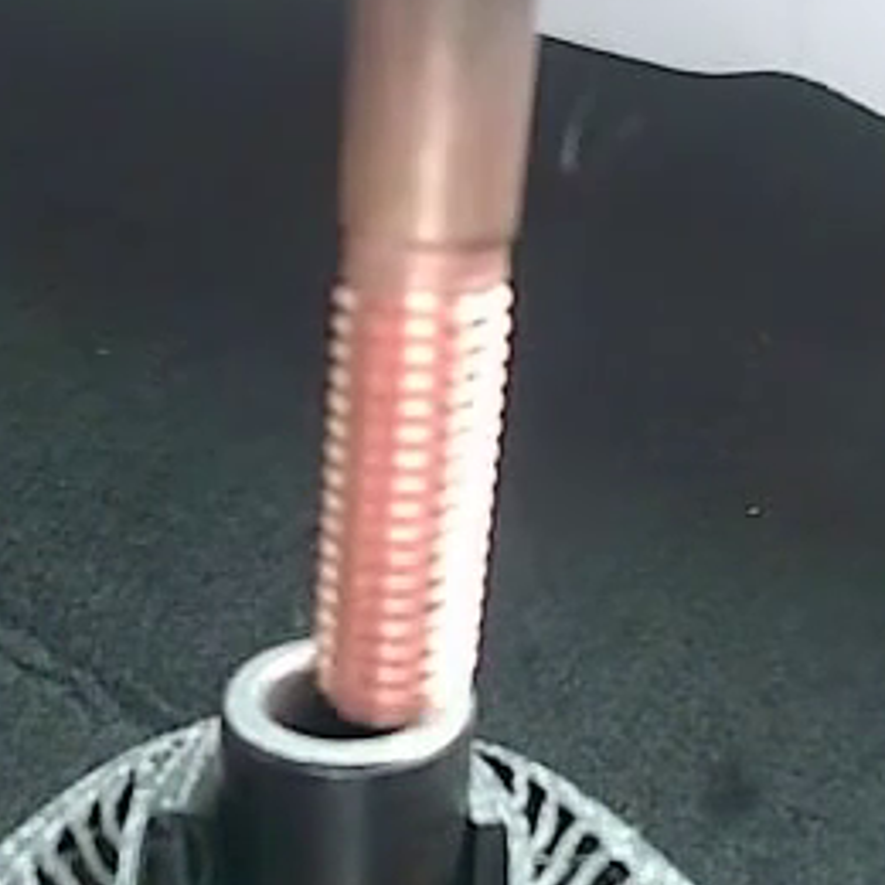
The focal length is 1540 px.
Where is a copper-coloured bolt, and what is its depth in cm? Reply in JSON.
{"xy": [440, 59], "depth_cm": 9.3}
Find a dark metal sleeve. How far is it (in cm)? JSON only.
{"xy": [342, 832], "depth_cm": 11.5}
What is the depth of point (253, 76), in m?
0.542
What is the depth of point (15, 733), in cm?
33.2
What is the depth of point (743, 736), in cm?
30.7
